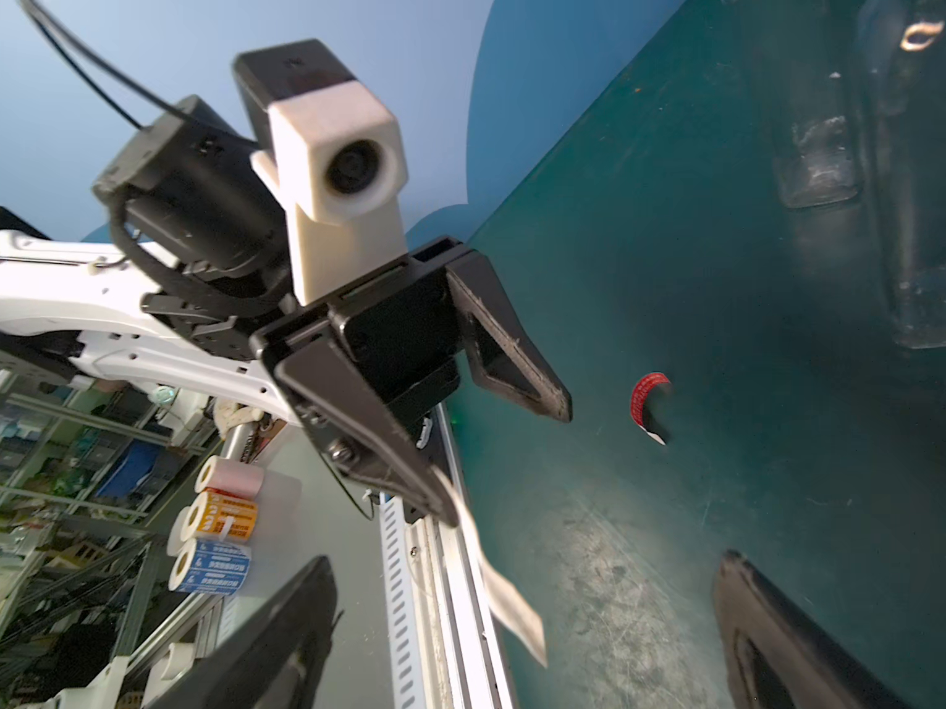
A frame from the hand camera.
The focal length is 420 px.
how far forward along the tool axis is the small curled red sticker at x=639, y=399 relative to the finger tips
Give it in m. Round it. Still 0.25 m.
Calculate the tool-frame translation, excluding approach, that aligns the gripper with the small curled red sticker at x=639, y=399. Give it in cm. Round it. The in-plane displacement from the gripper axis to the small curled red sticker at x=639, y=399 amounts to 11 cm right and 12 cm down.
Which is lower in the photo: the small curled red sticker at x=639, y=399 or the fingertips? In the photo, the fingertips appear lower than the small curled red sticker at x=639, y=399.
